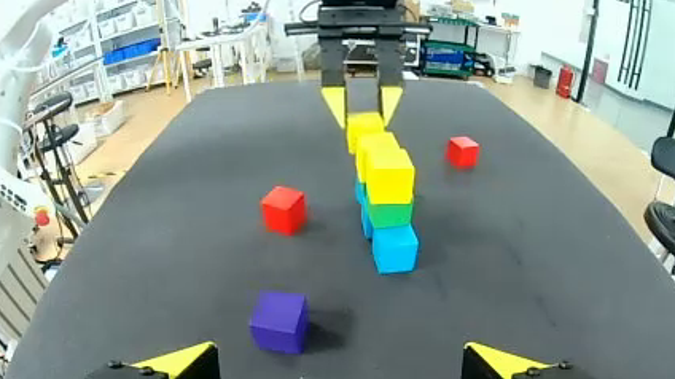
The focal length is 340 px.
Prompt: How wide is the red cube at (284, 206), for grasping purposes? Give it in centimeters. Number only.
Response: 3.9

Prompt: How wide is the blue cube at (397, 242), for grasping purposes? Give it in centimeters. Number only.
Response: 3.5

Prompt: How wide is the yellow cube at (390, 166), for grasping purposes? Give it in centimeters. Number only.
Response: 3.3

Prompt: Guess how far the blue cube at (397, 242) is from the lens. Give it in centimeters. Number only.
Response: 25.6

Prompt: Camera distance of the red cube at (284, 206)? Give it in centimeters. Number only.
Response: 29.0

